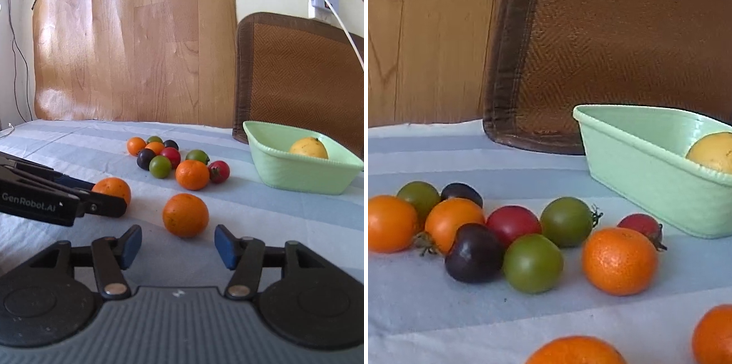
The distance between the lens and the spot at 514,337 is 7.7 inches.
The segment joining the spot at 416,94 and the spot at 580,66 has a length of 7.0 inches.
A straight line from the spot at 514,337 to the spot at 467,118 would be 13.6 inches long.
In camera coordinates, the spot at 416,94 has a depth of 18.4 inches.
